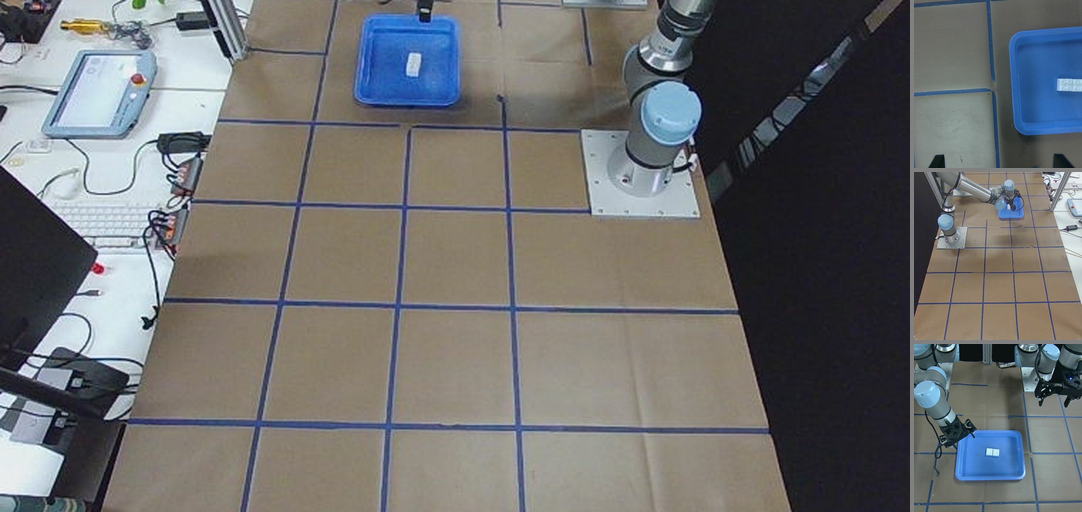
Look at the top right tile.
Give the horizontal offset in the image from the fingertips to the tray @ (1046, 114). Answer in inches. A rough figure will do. right by 6
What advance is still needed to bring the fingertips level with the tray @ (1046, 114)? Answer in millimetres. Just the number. 327
